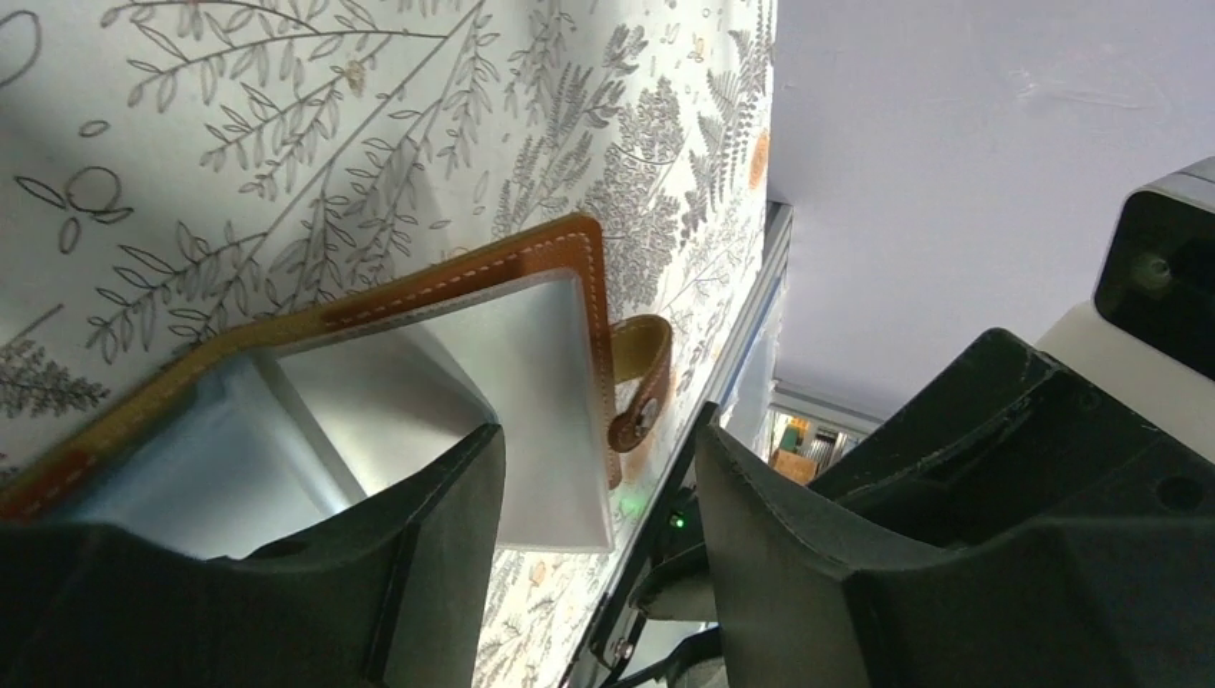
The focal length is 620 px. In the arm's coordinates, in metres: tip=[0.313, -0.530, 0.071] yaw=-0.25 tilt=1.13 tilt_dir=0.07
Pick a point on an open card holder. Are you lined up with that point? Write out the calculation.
Open card holder: at (473, 280)
Spot straight below the gripper: (601, 428)
Offset right in the image ≈ -0.014 m
Offset up in the image ≈ 0.042 m
Image right, in the arm's axes = (cos(yaw), sin(yaw)) = (cos(-0.25), sin(-0.25)) = (0.969, -0.247)
Image up, in the arm's axes = (-sin(yaw), cos(yaw)) = (0.247, 0.969)
Move = offset right * image right + offset up * image up = -0.014 * (0.969, -0.247) + 0.042 * (0.247, 0.969) = (-0.003, 0.044) m
Target = tip + move = (0.313, -0.530) + (-0.003, 0.044) = (0.310, -0.486) m
Distance to move = sqrt((-0.003)^2 + 0.044^2) = 0.044 m
Lined up (within 0.02 m)? 0.044 >= 0.02, so no
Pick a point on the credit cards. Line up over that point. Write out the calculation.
Credit cards: at (538, 387)
Spot straight below the gripper: (601, 428)
Offset right in the image ≈ -0.011 m
Offset up in the image ≈ 0.017 m
Image right, in the arm's axes = (cos(yaw), sin(yaw)) = (cos(-0.25), sin(-0.25)) = (0.969, -0.247)
Image up, in the arm's axes = (-sin(yaw), cos(yaw)) = (0.247, 0.969)
Move = offset right * image right + offset up * image up = -0.011 * (0.969, -0.247) + 0.017 * (0.247, 0.969) = (-0.006, 0.019) m
Target = tip + move = (0.313, -0.530) + (-0.006, 0.019) = (0.307, -0.511) m
Distance to move = sqrt((-0.006)^2 + 0.019^2) = 0.01992 m
Lined up before the move (within 0.02 m)? 0.01992 < 0.02, so yes
